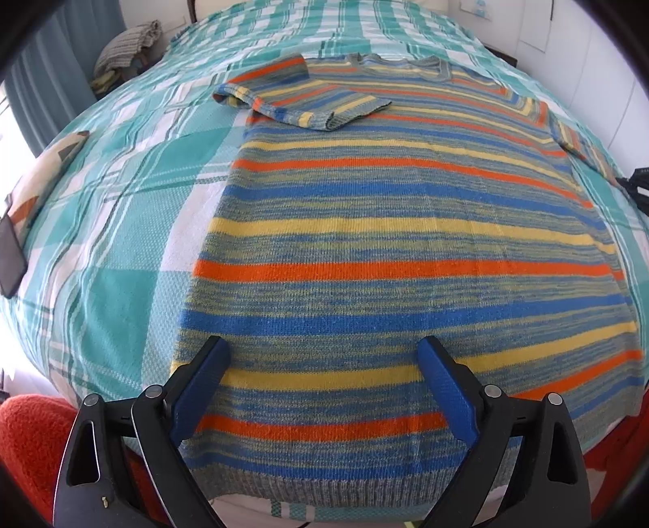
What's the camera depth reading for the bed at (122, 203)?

Roughly 17.7 cm.

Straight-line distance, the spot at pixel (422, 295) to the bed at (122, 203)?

Roughly 25.7 cm.

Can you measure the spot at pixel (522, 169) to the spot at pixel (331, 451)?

Roughly 25.7 cm.

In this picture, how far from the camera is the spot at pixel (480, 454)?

Roughly 4.1 cm.

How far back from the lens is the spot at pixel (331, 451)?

Roughly 8.7 cm.

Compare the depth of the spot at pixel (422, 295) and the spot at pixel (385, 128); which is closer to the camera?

The spot at pixel (422, 295).

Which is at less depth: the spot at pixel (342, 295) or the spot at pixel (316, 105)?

The spot at pixel (342, 295).

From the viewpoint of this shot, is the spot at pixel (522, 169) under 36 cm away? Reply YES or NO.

YES.

